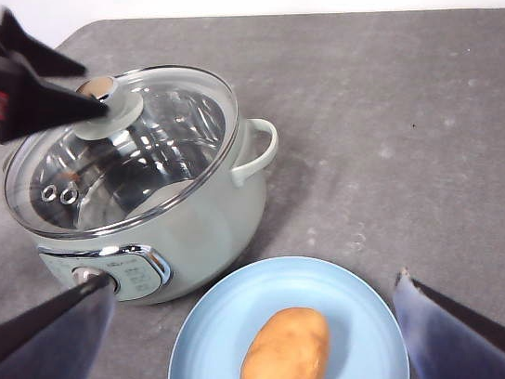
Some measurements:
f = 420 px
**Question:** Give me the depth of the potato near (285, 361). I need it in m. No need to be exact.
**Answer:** 0.31

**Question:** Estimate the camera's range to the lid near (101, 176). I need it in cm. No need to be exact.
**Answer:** 47

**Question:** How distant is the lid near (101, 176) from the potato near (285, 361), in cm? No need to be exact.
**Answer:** 29

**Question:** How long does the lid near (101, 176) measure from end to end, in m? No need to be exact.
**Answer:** 0.23

